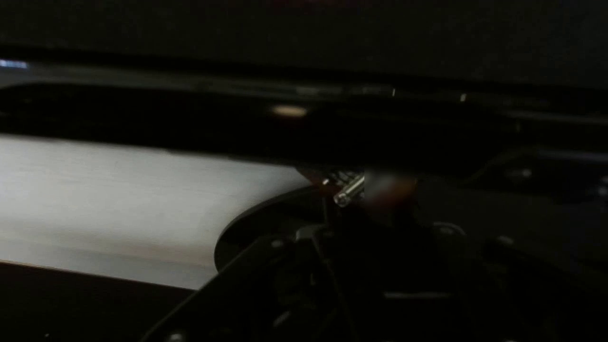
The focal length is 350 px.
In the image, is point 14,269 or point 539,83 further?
point 14,269

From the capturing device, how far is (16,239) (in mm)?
277

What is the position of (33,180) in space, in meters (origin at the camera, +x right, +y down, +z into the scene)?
(-0.177, 0.004, 0.226)

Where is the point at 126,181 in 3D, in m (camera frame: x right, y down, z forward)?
(-0.111, 0.005, 0.216)

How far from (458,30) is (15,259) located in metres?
0.37

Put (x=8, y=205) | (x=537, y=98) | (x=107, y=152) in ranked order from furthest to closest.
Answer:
1. (x=8, y=205)
2. (x=107, y=152)
3. (x=537, y=98)

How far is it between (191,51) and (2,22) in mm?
45

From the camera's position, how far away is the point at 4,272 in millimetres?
210

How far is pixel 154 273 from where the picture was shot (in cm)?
28.2

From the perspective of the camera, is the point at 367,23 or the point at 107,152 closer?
the point at 367,23

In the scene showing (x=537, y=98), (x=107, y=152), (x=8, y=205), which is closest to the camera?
(x=537, y=98)

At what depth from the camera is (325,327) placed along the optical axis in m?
0.09

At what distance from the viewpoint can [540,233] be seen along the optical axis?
20.4 cm

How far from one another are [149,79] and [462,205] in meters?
0.17

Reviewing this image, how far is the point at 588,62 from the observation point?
0.07 meters

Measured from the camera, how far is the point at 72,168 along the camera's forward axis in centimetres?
21.4

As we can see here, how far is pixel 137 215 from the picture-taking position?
0.779 feet

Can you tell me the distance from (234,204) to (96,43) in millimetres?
146

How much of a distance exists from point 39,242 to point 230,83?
29.0 centimetres

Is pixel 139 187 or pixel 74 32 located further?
pixel 139 187

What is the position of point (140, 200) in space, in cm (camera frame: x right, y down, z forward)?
(-10.8, 1.7, 22.6)

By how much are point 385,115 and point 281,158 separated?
0.03m

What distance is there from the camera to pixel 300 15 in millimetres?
74
